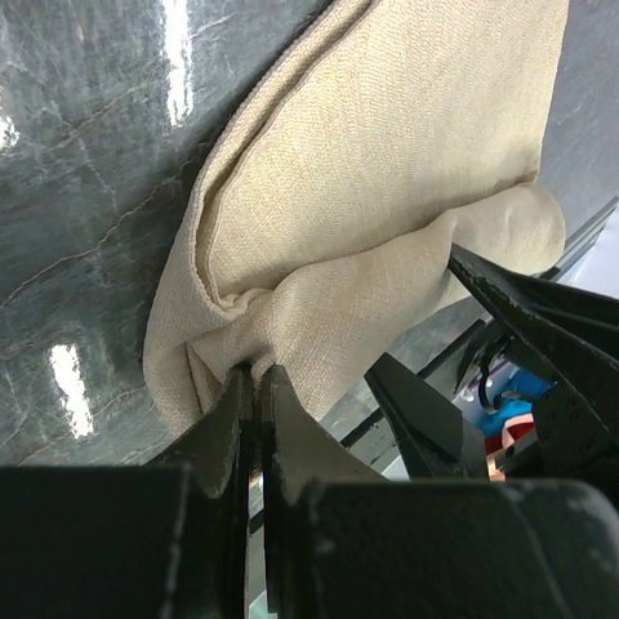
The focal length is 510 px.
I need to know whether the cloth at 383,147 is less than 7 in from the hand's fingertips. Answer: yes
